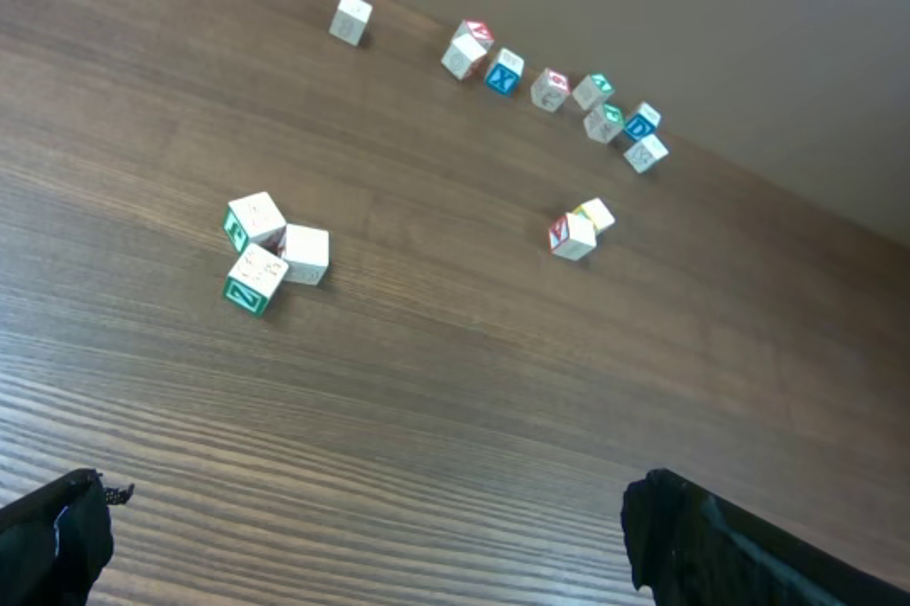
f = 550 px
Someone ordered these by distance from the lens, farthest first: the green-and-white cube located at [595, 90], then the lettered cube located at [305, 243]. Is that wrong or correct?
correct
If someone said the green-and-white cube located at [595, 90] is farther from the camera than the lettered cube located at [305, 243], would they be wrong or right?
right
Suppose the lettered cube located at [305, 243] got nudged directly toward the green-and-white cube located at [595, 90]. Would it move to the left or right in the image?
right
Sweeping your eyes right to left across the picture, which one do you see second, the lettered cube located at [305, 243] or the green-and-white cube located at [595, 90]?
the lettered cube
